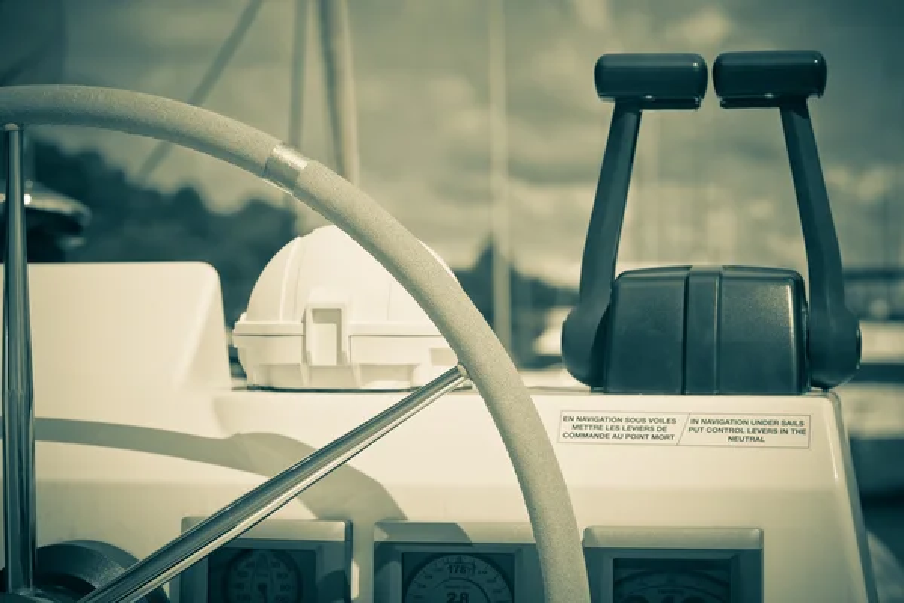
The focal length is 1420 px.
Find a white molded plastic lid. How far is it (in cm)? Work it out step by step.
Location: (335, 321)
Edges: (249, 302), (451, 348)
Span in the image = sqrt((451 - 249)^2 + (348 - 302)^2) = 207 px
Real span ≈ 13.0 cm
Distance = focal length * real span / span in the image = 1420 * 13.0 / 207 = 89.2 cm
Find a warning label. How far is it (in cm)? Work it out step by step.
Location: (686, 428)
Edges: (559, 425), (806, 431)
Span in the image = sqrt((806 - 559)^2 + (431 - 425)^2) = 247 px
Real span ≈ 14.5 cm
Distance = focal length * real span / span in the image = 1420 * 14.5 / 247 = 83.4 cm
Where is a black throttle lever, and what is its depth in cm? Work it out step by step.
Location: (809, 190)
Edges: (767, 52), (845, 380)
Span in the image = sqrt((845 - 767)^2 + (380 - 52)^2) = 337 px
Real span ≈ 21.2 cm
Distance = focal length * real span / span in the image = 1420 * 21.2 / 337 = 89.3 cm
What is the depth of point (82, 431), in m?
0.870
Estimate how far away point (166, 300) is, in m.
0.912
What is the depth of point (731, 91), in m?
0.895
